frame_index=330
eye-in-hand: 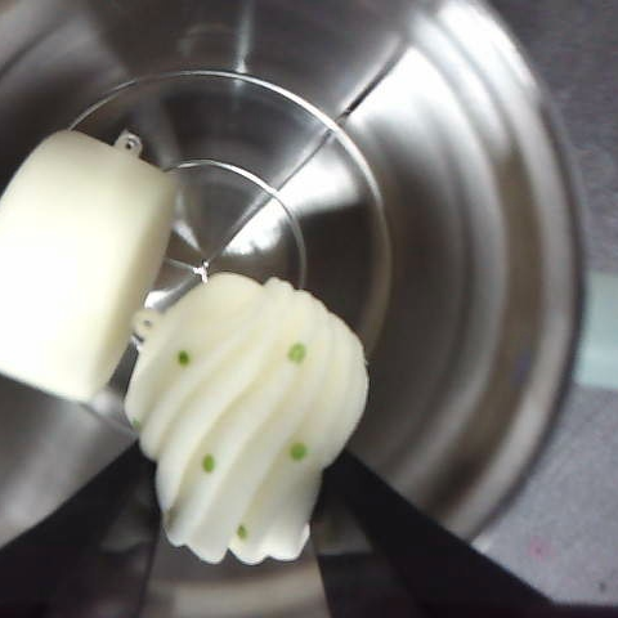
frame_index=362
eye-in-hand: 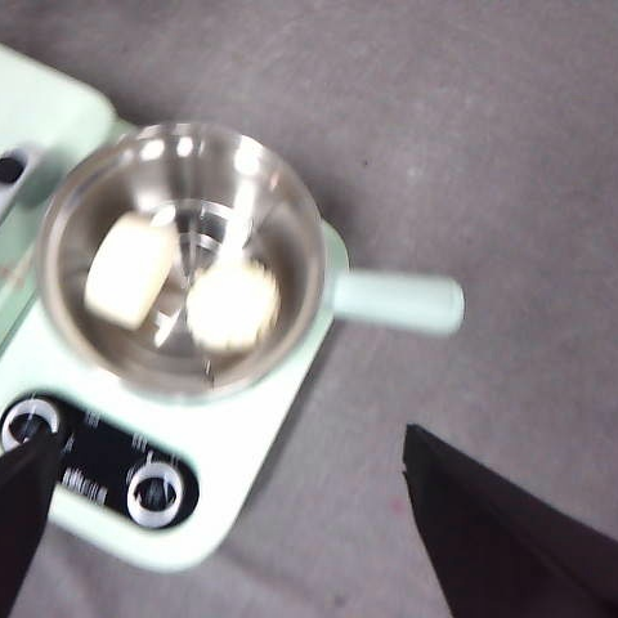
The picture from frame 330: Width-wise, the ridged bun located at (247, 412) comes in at 3.9 centimetres.
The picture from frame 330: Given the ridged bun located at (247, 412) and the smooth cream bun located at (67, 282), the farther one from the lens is the smooth cream bun.
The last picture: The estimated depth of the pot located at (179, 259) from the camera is 33.9 centimetres.
